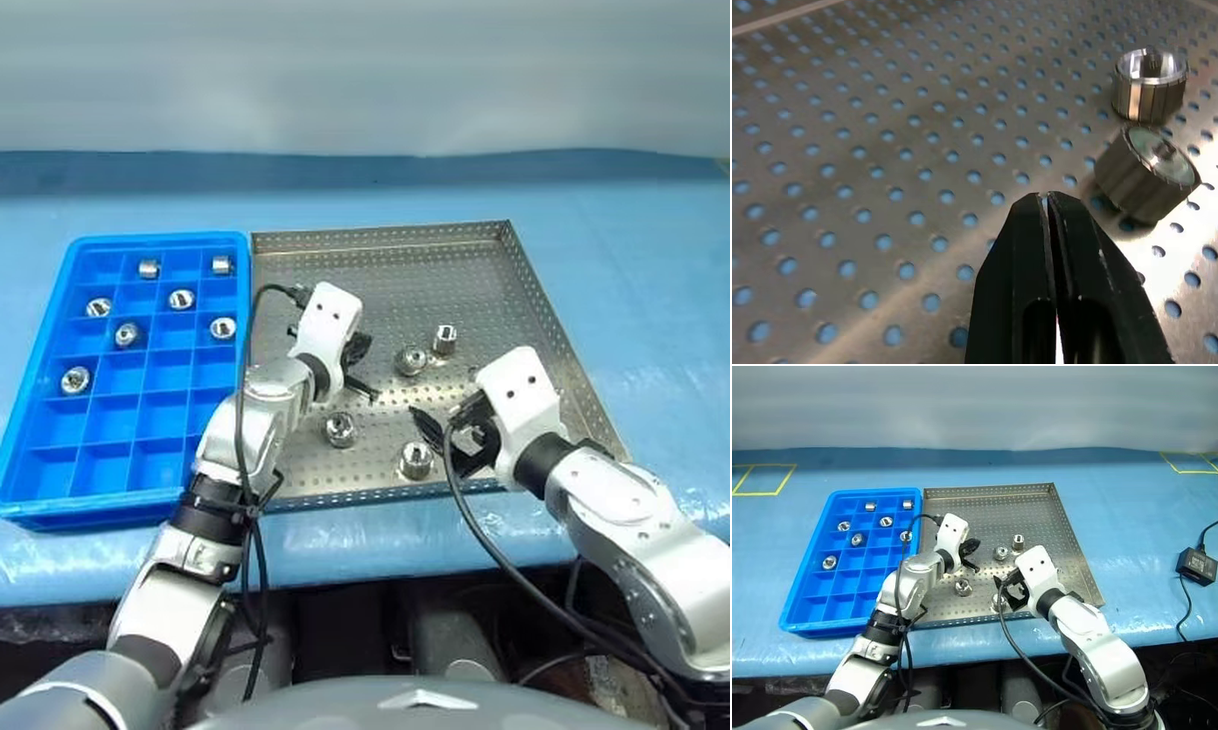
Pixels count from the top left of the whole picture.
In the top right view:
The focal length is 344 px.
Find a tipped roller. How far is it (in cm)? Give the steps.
Position in the image: (1148, 174)
Edges: (1113, 142), (1176, 206)
Apparent size = √((1176 − 1113)² + (206 − 142)²) = 90 px
Physical size ≈ 3.6 cm
Depth = focal length × physical size / apparent size = 344 × 3.6 / 90 = 13.8 cm
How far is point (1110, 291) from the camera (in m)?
0.061
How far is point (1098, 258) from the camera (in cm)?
6.7
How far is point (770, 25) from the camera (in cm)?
21.2
